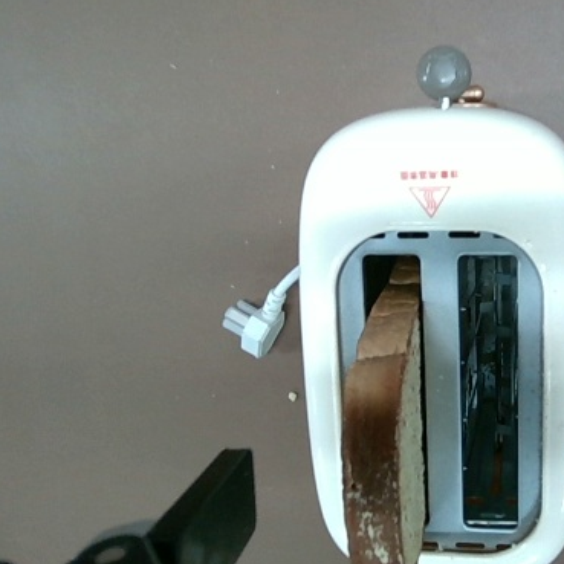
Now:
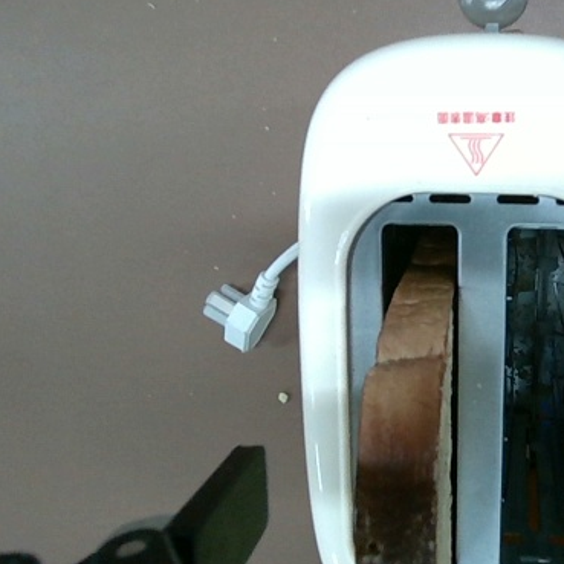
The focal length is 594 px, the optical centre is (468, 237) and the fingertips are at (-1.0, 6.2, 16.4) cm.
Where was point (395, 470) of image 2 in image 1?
[368, 433]
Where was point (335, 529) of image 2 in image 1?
[330, 478]
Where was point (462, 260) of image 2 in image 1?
[424, 281]
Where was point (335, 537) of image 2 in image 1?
[329, 485]
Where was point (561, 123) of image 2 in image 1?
[493, 177]
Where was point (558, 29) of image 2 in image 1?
[516, 78]
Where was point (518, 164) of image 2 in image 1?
[462, 208]
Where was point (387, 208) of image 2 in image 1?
[365, 243]
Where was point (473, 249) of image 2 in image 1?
[432, 273]
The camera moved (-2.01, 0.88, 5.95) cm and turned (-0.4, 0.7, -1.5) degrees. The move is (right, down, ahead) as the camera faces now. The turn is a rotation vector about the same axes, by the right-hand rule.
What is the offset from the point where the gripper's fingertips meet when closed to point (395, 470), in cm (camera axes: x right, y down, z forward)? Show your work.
Match in image 1: (368, 433)
Lens distortion: small
With the camera's turn undone = (368, 433) rotated by (0.4, -0.7, 1.5) degrees = (356, 426)
Shift in y = 426 - 470 = -44 px
Pixels from centre = 426 - 237 = 189 px
Depth = (focal length × move down - pixels from centre × move ahead) / shift = (594 × 0.88 - 189 × 5.95) / (-44) = (522.72 - 1124.55) / (-44) = -601.83 / (-44) = 13.7 cm
Right of the camera = (x - centre x) × depth / focal length = (395 - 468) × 13.7 / 594 = -1.7 cm
Down from the camera = (y - centre y) × depth / focal length = (470 - 237) × 13.7 / 594 = 5.4 cm
From the fingertips = (right, down, depth) - fingertips = (-1.7, 5.4, 13.7) - (-1.0, 6.2, 16.4) = (-0.7, -0.8, -2.7) cm
Between the fingers? maybe
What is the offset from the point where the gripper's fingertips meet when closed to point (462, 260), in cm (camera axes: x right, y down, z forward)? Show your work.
Match in image 1: (424, 281)
Lens distortion: small
With the camera's turn undone = (424, 281) rotated by (0.4, -0.7, 1.5) degrees = (416, 276)
Shift in x = 416 - 462 = -46 px
Pixels from centre = 416 - 468 = -52 px
Depth = (focal length × move right - pixels from centre × move ahead) / shift = (594 × (-2.01) - (-52) × 5.95) / (-46) = (-1193.94 - (-309.4)) / (-46) = -884.54 / (-46) = 19.2 cm
Right of the camera = (x - centre x) × depth / focal length = (462 - 468) × 19.2 / 594 = -0.2 cm
Down from the camera = (y - centre y) × depth / focal length = (260 - 237) × 19.2 / 594 = 0.7 cm
From the fingertips = (right, down, depth) - fingertips = (-0.2, 0.7, 19.2) - (-1.0, 6.2, 16.4) = (0.8, -5.5, 2.8) cm
Between the fingers? no
